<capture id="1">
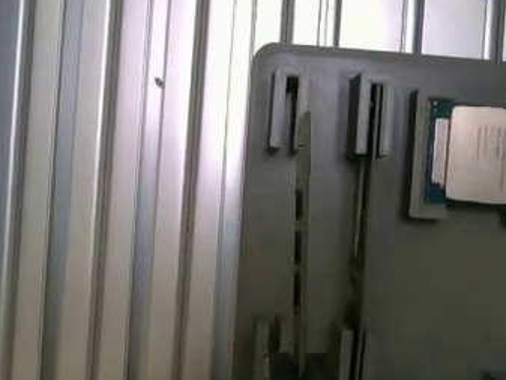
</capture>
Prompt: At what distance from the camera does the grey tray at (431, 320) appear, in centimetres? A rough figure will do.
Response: roughly 27 centimeters

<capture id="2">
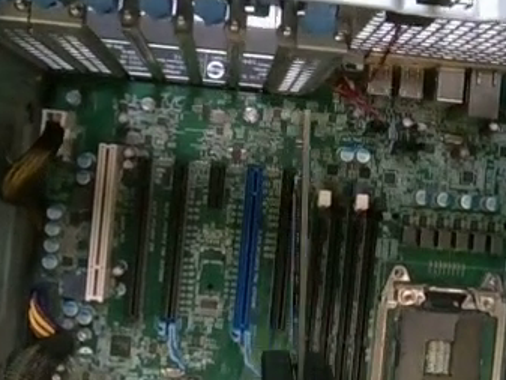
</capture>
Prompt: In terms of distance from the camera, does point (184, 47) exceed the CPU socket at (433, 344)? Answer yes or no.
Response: no

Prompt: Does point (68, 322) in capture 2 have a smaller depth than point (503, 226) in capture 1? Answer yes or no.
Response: no

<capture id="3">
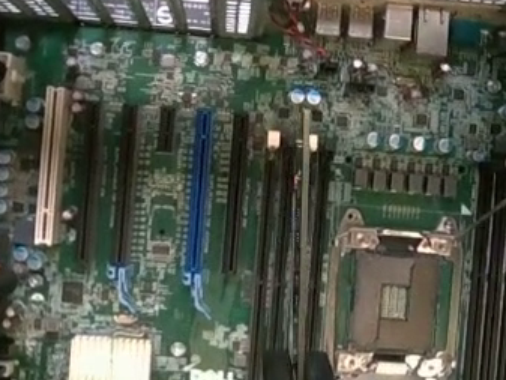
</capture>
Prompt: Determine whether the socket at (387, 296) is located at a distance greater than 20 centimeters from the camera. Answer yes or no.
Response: yes

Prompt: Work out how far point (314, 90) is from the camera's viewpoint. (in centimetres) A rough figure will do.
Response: roughly 33 centimeters

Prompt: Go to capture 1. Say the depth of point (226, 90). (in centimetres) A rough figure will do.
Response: roughly 28 centimeters

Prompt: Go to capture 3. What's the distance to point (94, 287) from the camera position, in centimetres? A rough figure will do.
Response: roughly 33 centimeters

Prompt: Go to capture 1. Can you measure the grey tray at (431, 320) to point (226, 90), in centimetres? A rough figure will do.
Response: roughly 14 centimeters

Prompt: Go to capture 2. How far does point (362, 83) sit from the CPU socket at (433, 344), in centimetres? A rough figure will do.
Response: roughly 16 centimeters

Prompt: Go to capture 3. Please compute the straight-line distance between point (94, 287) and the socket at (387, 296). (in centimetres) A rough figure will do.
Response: roughly 17 centimeters

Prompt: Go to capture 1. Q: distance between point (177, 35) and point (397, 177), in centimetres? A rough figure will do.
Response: roughly 12 centimeters

